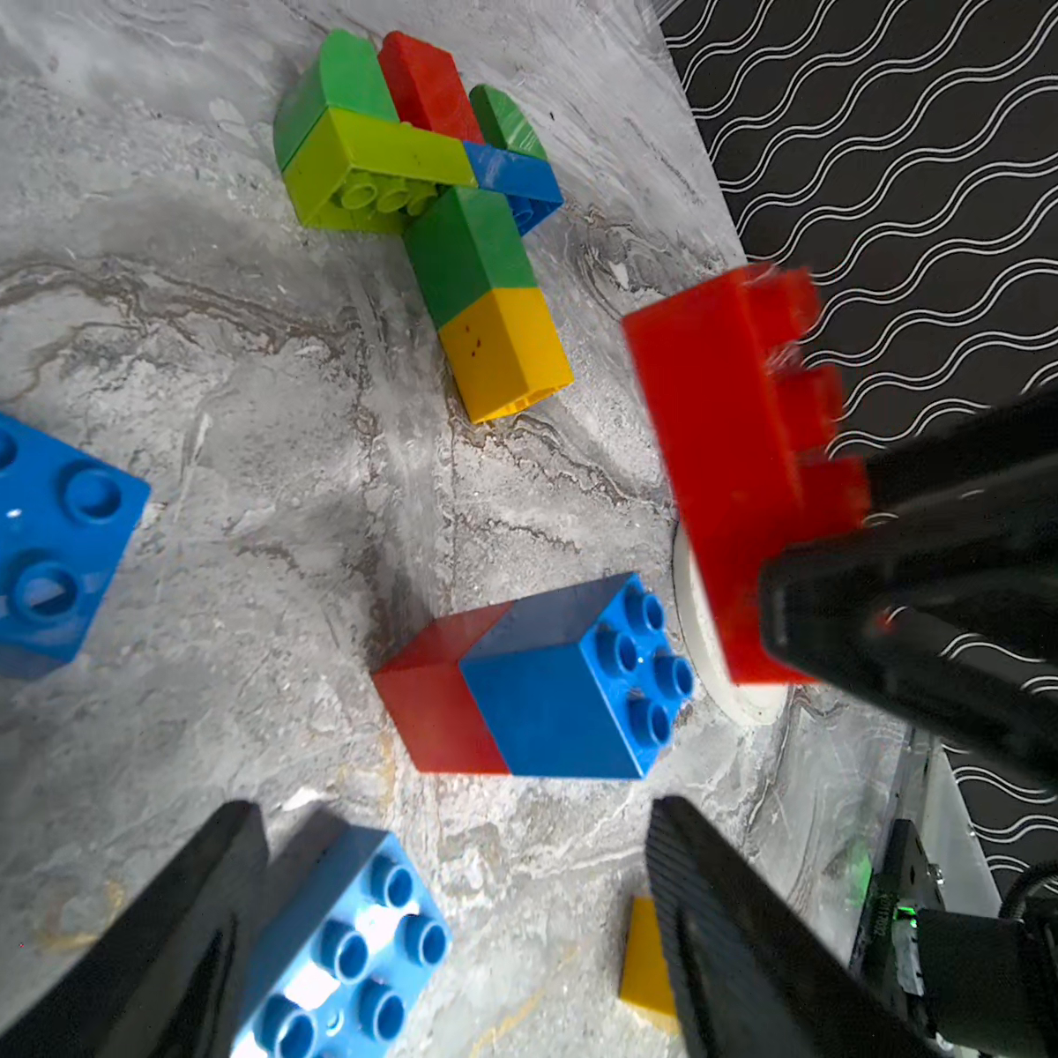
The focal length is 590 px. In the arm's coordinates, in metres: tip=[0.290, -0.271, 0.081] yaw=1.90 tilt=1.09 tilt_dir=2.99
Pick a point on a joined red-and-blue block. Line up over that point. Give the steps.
Joined red-and-blue block: pixel (535, 687)
Spot straight below the gripper: (264, 823)
Offset right in the image ≈ 0.034 m
Offset up in the image ≈ 0.028 m
Image right, in the arm's axes = (cos(yaw), sin(yaw)) = (cos(1.90), sin(1.90)) = (-0.323, 0.946)
Image up, in the arm's axes = (-sin(yaw), cos(yaw)) = (-0.946, -0.323)
Move = offset right * image right + offset up * image up = 0.034 * (-0.323, 0.946) + 0.028 * (-0.946, -0.323) = (-0.037, 0.023) m
New position = tip + move = (0.290, -0.271) + (-0.037, 0.023) = (0.253, -0.248) m
Length of the move = sqrt((-0.037)^2 + 0.023^2) = 0.044 m
Lined up already (within 0.02 m)? 0.044 >= 0.02, so no
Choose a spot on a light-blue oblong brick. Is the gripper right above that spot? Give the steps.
Light-blue oblong brick: pixel (343, 942)
Spot straight below the gripper: (264, 823)
Offset right in the image ≈ 0.011 m
Offset up in the image ≈ -0.021 m
Image right, in the arm's axes = (cos(yaw), sin(yaw)) = (cos(1.90), sin(1.90)) = (-0.323, 0.946)
Image up, in the arm's axes = (-sin(yaw), cos(yaw)) = (-0.946, -0.323)
Move = offset right * image right + offset up * image up = 0.011 * (-0.323, 0.946) + (-0.021) * (-0.946, -0.323) = (0.016, 0.017) m
New position = tip + move = (0.290, -0.271) + (0.016, 0.017) = (0.306, -0.254) m
Length of the move = sqrt(0.016^2 + 0.017^2) = 0.023 m
Lined up (within 0.02 m)? 0.023 >= 0.02, so no
